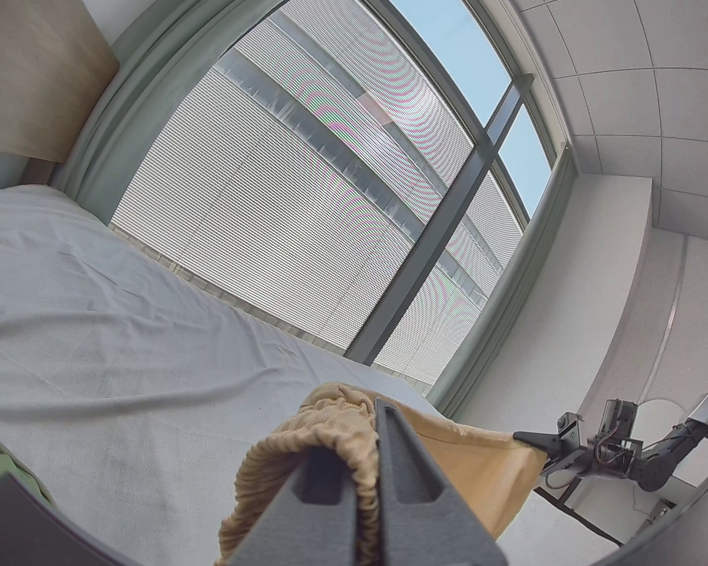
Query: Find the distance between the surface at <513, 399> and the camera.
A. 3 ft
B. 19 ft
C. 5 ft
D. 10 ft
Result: C
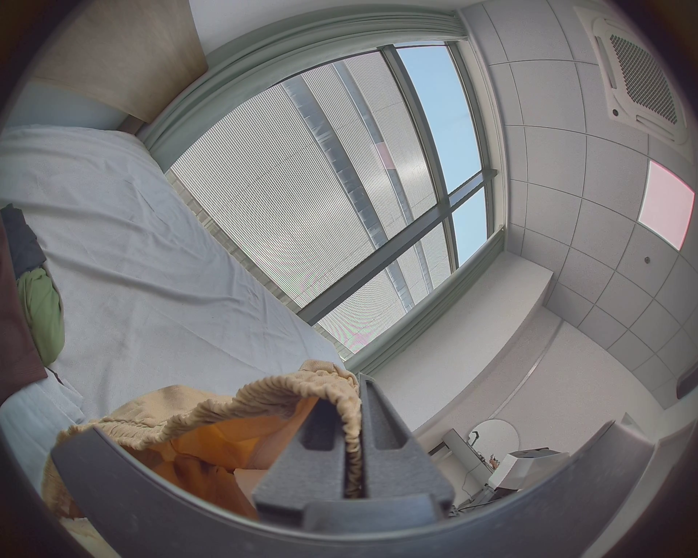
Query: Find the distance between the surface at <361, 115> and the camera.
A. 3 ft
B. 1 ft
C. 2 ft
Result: A
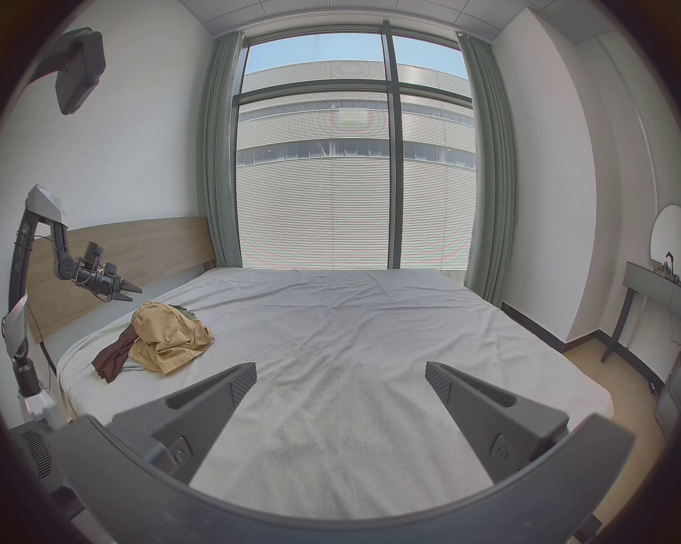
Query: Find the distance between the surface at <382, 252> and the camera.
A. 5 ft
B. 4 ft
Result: A
